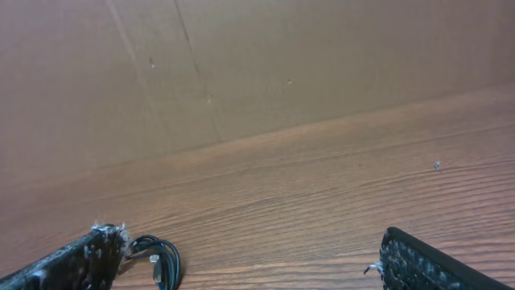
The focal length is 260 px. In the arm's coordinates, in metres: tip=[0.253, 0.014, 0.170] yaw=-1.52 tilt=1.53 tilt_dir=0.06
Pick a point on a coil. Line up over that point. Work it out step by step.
Coil: pixel (158, 259)
Spot straight below the gripper: below the image
Error right in the image ≈ -0.181 m
Error up in the image ≈ 0.168 m
Image right, in the arm's axes = (cos(yaw), sin(yaw)) = (cos(-1.52), sin(-1.52)) = (0.051, -0.999)
Image up, in the arm's axes = (-sin(yaw), cos(yaw)) = (0.999, 0.051)
Move = error right × image right + error up × image up = -0.181 × (0.051, -0.999) + 0.168 × (0.999, 0.051) = (0.159, 0.189) m
Goal = tip + move = (0.253, 0.014) + (0.159, 0.189) = (0.412, 0.203) m
Length of the move = √(0.159² + 0.189²) = 0.247 m
Lined up before moving (within 0.02 m)? 0.247 ≥ 0.02, so no
